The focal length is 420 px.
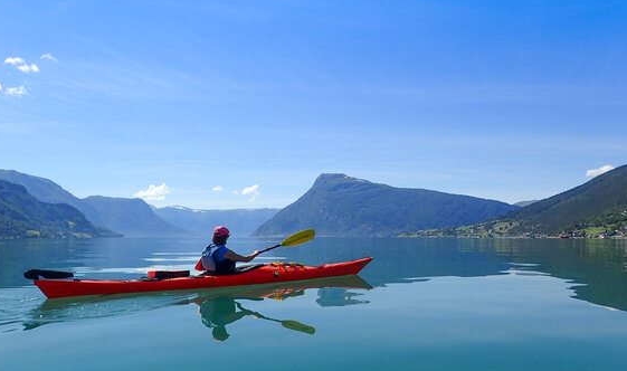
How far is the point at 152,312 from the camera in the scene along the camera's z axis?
14.3 meters

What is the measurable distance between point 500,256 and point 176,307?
1680 inches

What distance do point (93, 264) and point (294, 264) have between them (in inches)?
1024

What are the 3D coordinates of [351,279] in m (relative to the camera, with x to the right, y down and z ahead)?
(2.15, 5.37, 23.92)

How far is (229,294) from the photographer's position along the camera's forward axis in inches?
731

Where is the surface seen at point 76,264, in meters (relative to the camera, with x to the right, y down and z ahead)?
(-22.37, 7.44, 39.46)

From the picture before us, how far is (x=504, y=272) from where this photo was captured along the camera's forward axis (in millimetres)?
28958

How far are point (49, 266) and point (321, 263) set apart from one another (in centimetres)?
2373

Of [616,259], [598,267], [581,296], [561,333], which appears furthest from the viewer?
[616,259]

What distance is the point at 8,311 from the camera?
14.2 metres

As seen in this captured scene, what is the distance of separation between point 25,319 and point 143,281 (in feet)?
16.7

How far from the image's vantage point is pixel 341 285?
21604mm

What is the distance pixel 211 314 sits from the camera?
556 inches

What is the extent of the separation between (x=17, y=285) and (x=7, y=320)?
10745 mm

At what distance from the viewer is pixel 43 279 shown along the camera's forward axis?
52.7ft

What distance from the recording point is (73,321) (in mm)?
12984

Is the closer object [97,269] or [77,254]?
[97,269]

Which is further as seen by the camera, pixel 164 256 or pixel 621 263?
pixel 164 256

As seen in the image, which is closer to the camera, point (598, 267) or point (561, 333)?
point (561, 333)

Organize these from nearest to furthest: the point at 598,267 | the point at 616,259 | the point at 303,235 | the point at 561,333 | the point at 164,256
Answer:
the point at 561,333
the point at 303,235
the point at 598,267
the point at 616,259
the point at 164,256

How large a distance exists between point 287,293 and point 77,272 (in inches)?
800

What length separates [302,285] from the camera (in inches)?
856

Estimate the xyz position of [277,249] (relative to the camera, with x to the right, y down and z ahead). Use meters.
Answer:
(-5.69, 10.20, 66.71)
